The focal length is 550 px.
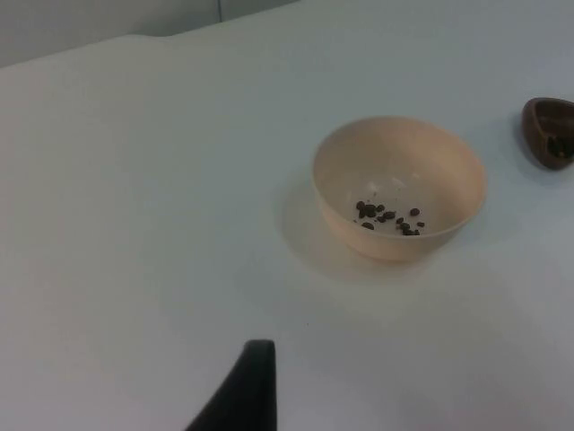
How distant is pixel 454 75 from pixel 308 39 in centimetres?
19.2

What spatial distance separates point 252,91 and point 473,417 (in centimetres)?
42.3

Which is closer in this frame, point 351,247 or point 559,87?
point 351,247

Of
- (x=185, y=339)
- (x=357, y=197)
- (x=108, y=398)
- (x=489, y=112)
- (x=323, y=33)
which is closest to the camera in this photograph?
(x=108, y=398)

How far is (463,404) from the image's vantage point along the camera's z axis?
0.407 meters

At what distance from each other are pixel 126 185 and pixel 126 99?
0.140 meters

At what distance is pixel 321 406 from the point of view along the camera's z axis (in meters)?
0.403

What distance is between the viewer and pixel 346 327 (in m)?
0.445

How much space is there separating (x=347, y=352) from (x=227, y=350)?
0.308 ft

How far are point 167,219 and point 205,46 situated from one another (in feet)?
0.959

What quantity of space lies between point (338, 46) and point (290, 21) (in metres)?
0.086

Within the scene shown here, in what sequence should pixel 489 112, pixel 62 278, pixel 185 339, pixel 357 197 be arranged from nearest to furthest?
pixel 185 339, pixel 62 278, pixel 357 197, pixel 489 112

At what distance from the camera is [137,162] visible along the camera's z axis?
0.565m

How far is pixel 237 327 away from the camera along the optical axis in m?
0.443

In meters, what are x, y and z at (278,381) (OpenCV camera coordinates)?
(-0.009, 0.117, 0.415)

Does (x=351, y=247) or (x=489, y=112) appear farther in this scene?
(x=489, y=112)

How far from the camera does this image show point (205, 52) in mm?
695

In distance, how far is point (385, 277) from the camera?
0.478m

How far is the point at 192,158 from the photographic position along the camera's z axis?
1.870ft

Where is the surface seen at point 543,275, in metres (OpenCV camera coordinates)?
(0.220, 0.043, 0.483)

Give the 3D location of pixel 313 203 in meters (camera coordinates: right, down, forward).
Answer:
(0.022, -0.021, 0.532)

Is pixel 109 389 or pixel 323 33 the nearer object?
pixel 109 389

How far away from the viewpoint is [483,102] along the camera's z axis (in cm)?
63.9
